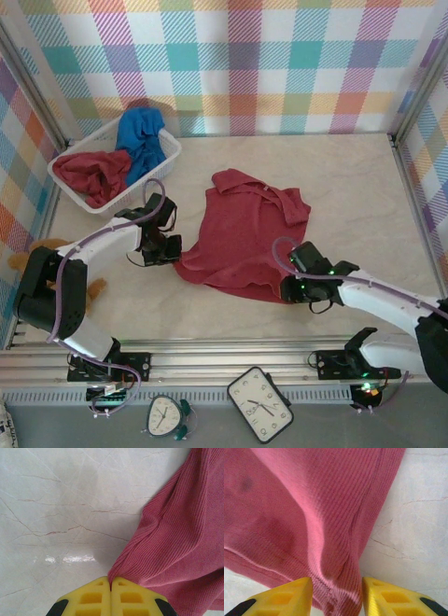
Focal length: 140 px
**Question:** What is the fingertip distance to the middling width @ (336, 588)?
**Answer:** Around 6 millimetres, I'd say.

